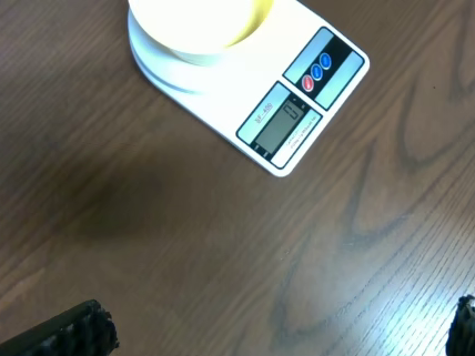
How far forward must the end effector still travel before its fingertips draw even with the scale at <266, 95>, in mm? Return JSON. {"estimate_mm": 280}
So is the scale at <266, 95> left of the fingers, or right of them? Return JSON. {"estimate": "left"}
